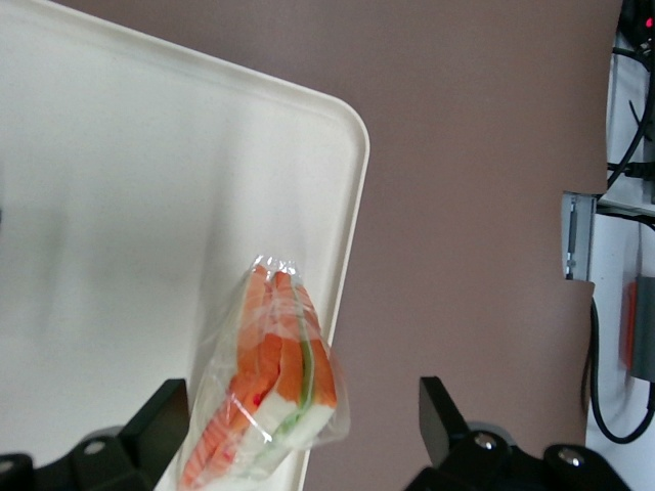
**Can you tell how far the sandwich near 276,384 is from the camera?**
17.1 centimeters

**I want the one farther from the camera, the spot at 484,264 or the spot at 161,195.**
the spot at 484,264

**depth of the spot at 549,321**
33.8 centimeters

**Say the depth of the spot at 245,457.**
18.8 centimeters

